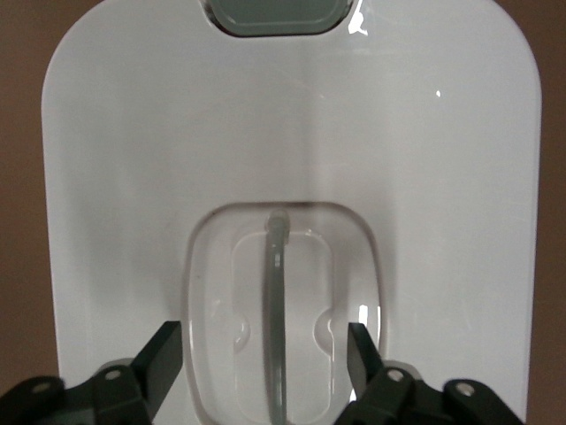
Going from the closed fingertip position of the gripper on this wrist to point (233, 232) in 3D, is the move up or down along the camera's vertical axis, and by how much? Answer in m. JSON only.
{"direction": "up", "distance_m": 0.055}

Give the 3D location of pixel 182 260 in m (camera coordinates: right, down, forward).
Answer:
(-0.049, 0.021, 0.164)

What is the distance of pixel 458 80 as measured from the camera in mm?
147

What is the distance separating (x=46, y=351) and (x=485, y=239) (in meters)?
0.22

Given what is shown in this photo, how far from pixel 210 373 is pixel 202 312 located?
0.106ft

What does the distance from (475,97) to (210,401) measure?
0.627 ft

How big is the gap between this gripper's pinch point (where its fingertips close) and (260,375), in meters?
0.02

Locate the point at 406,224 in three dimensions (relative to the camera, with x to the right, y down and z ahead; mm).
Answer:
(55, 4, 155)

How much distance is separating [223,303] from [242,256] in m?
0.03

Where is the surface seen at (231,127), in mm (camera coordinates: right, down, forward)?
(-25, -40, 155)

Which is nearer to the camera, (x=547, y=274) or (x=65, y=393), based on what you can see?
(x=65, y=393)

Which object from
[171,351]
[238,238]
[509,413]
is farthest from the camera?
[238,238]

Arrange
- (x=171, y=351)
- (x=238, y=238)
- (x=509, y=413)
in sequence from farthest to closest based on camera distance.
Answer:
1. (x=238, y=238)
2. (x=171, y=351)
3. (x=509, y=413)

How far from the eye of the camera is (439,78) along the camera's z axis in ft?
0.48

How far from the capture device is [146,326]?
6.68 inches

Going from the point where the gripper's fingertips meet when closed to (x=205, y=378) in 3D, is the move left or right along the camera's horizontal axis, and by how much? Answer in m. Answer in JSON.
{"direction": "left", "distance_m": 0.030}

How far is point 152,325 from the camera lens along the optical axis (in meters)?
0.17

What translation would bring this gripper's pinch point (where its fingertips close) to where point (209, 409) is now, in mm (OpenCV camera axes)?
(-29, 37, 10)

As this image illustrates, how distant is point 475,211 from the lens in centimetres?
15.3

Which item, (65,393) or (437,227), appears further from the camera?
(437,227)

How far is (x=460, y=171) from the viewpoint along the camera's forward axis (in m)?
0.15

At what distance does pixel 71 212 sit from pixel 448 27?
0.630 ft

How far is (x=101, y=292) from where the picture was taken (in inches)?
6.65

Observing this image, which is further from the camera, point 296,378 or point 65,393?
point 296,378

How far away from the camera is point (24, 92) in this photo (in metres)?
0.16

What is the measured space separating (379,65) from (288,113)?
4.5cm

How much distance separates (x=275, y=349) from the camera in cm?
16.6
